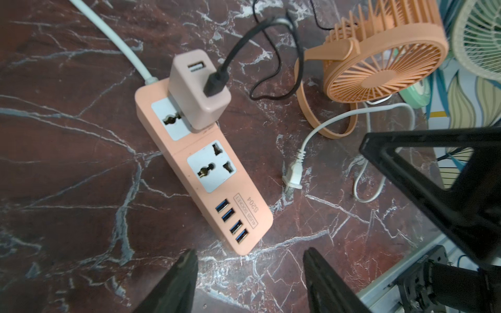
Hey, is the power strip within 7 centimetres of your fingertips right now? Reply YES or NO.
NO
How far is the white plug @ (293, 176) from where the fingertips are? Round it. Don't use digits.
Twelve centimetres
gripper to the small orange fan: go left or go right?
Right
